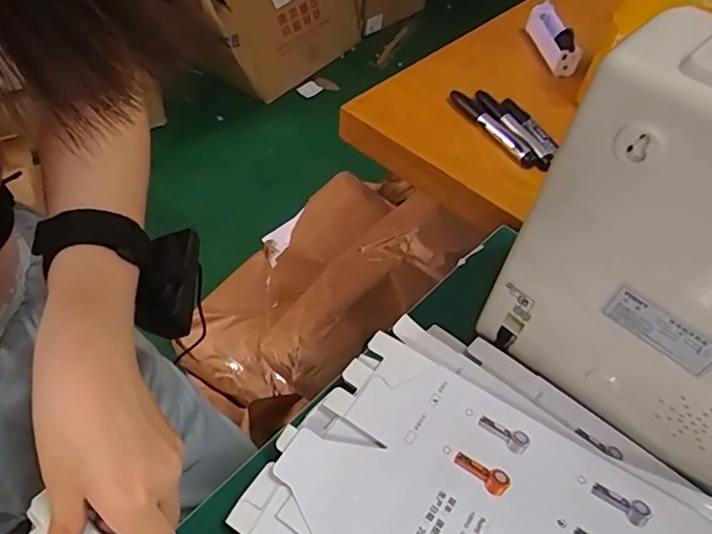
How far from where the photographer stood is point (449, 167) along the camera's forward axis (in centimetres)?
53.7

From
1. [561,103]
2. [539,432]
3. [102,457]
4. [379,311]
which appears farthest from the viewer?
[379,311]

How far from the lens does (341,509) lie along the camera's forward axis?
30.2cm

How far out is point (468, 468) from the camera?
1.038ft

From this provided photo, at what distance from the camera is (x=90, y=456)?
240 mm

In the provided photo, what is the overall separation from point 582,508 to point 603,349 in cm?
9.4

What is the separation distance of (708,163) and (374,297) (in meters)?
0.733

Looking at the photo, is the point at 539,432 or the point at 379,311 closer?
the point at 539,432

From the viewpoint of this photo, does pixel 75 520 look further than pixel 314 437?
No

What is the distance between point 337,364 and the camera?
0.893 metres

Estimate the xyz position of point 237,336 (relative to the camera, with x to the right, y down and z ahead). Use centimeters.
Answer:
(-25.3, 14.7, 111.0)

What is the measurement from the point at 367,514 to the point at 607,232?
237mm

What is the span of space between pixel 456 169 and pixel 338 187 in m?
0.860

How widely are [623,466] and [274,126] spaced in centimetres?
166.1

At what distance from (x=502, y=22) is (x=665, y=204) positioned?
20.62 inches

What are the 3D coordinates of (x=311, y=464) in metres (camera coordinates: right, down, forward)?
(-0.027, 0.120, 0.317)

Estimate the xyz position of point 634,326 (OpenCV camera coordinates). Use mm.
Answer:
(155, 33, 306)

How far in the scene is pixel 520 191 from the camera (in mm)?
514

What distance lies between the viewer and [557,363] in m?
0.371

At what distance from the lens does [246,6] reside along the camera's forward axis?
1873 millimetres

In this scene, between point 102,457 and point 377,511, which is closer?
point 102,457

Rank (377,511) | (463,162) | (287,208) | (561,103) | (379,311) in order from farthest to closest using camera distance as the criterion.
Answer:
1. (287,208)
2. (379,311)
3. (561,103)
4. (463,162)
5. (377,511)

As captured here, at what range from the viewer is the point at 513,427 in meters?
0.332
